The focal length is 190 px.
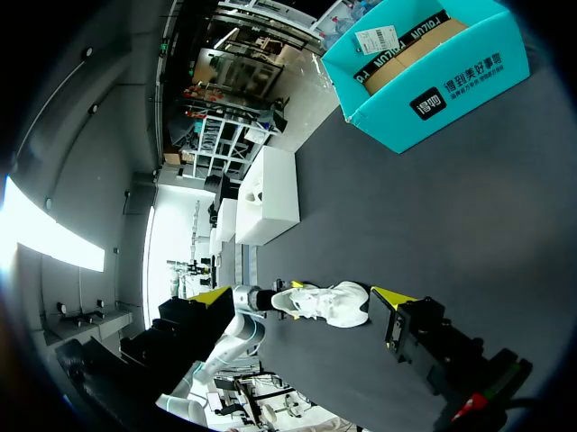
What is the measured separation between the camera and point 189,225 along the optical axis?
4088mm

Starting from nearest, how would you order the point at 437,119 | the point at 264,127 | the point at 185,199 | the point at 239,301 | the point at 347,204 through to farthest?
the point at 437,119
the point at 347,204
the point at 239,301
the point at 264,127
the point at 185,199

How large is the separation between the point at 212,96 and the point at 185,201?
2803 mm

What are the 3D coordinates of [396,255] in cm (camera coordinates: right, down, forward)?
(18.2, 6.5, 33.1)

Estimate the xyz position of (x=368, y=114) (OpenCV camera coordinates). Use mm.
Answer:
(102, -165, 246)

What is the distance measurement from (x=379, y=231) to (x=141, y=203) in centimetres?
535.5

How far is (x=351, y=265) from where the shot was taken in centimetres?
43.1

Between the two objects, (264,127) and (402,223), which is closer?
(402,223)

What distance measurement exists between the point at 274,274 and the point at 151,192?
16.311 ft

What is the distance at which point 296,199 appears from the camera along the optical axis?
2.226 feet

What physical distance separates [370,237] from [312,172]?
12.84 inches

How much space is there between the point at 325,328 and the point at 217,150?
14.618 ft

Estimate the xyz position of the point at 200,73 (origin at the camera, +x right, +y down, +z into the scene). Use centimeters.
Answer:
(-250.7, -366.6, 307.8)

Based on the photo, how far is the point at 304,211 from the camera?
641 mm

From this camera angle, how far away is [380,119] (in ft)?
0.83

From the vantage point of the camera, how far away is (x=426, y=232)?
0.28 metres

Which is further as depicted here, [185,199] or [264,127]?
[185,199]

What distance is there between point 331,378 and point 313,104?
2.81 meters

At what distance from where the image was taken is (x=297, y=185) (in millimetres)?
702

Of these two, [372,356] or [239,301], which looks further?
[239,301]

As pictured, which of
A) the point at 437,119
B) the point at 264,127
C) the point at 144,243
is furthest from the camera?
the point at 144,243

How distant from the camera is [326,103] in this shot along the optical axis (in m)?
2.02

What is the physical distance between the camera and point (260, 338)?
25.11 inches
